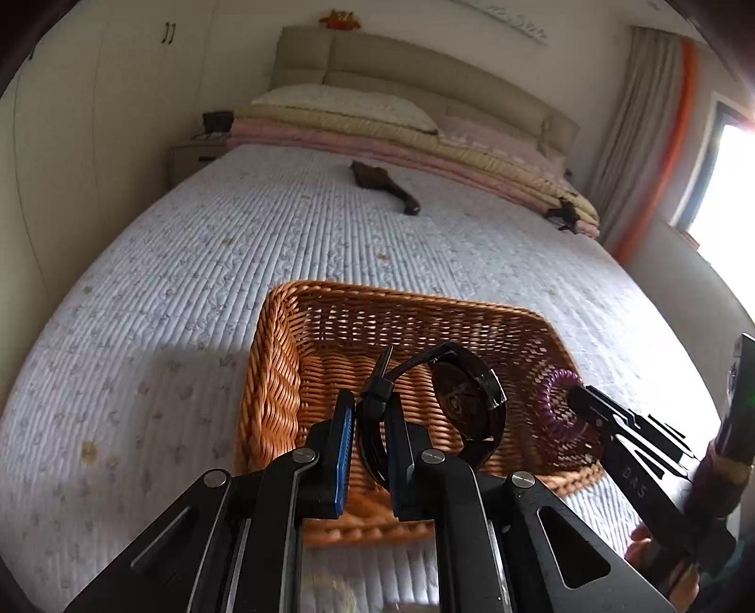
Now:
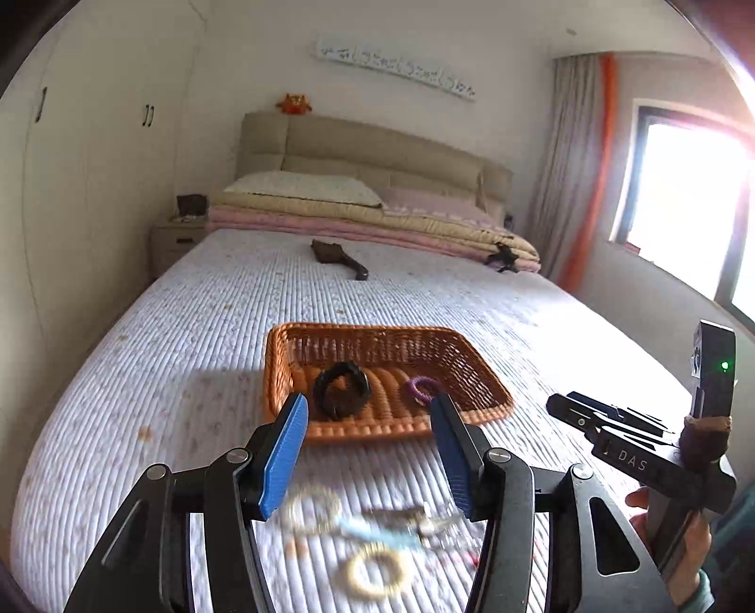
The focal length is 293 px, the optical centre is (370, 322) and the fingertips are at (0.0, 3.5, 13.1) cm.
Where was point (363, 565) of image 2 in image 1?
out of view
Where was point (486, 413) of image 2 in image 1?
[575, 479]
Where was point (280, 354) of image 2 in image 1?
[284, 329]
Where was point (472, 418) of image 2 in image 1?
[557, 487]
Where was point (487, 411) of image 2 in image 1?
[576, 475]
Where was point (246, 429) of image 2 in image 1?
[221, 457]
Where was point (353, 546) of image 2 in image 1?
out of view
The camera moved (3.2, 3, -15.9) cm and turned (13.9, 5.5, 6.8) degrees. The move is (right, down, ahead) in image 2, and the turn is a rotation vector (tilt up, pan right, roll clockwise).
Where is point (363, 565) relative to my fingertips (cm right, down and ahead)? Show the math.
In image 1: out of view, so can't triangulate
Estimated depth: about 18.5 cm
Right of the camera: about -0.6 cm
Down from the camera: about 20.7 cm
Offset = (right, down, depth) - fingertips = (-0.6, 20.7, 18.5) - (0.0, 3.5, 13.1) = (-0.6, 17.2, 5.4) cm
Between the fingers? no
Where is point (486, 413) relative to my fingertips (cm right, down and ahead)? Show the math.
In image 1: (575, 479)
Lens distortion: too large to triangulate
Estimated depth: about 30.0 cm
Right of the camera: about 13.1 cm
Down from the camera: about 10.3 cm
Offset = (right, down, depth) - fingertips = (13.1, 10.3, 30.0) - (0.0, 3.5, 13.1) = (13.1, 6.8, 16.9) cm
Between the fingers? no
